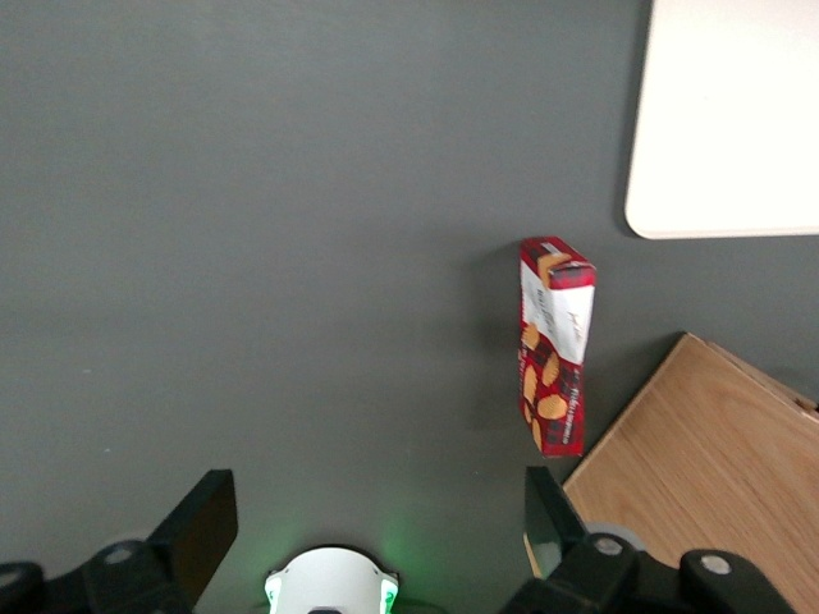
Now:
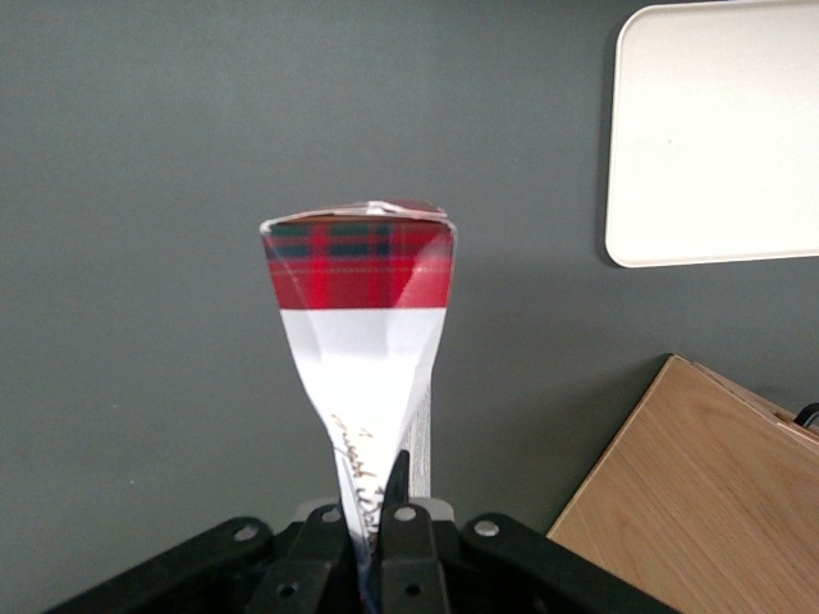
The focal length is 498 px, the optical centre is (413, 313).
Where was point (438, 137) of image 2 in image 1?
[447, 83]
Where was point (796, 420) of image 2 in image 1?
[816, 408]
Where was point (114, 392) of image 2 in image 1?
[85, 355]
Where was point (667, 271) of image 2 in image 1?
[688, 244]
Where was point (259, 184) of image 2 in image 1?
[243, 130]
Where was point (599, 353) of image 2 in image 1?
[609, 329]
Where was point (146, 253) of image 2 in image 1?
[116, 205]
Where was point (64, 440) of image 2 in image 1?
[32, 405]
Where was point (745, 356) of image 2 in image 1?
[762, 336]
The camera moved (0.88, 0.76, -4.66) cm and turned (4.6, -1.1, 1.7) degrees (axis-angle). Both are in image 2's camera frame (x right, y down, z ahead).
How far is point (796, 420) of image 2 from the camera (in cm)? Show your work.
Match in image 1: (816, 408)
Lens distortion: small
Without the rotation = (816, 408) rotated by (-4.6, 1.1, -1.7) degrees = (843, 439)
Disparity in x = 843 - 796 = 47 px
Pixels from centre = 843 - 413 = 430 px
Depth = (focal length · move right - pixels from centre · move ahead) / disparity = (498 · 0.88 - 430 · (-4.66)) / 47 = (438.24 - (-2003.8)) / 47 = 2442.04 / 47 = 52.0 cm
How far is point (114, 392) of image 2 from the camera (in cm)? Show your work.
Match in image 1: (85, 355)
Lens distortion: small
Without the rotation = (85, 355) rotated by (-4.6, 1.1, -1.7) degrees = (97, 404)
Disparity in x = 97 - 114 = -17 px
Pixels from centre = 97 - 413 = -316 px
Depth = (focal length · move right - pixels from centre · move ahead) / disparity = (498 · 0.88 - (-316) · (-4.66)) / (-17) = (438.24 - 1472.56) / (-17) = -1034.32 / (-17) = 60.8 cm
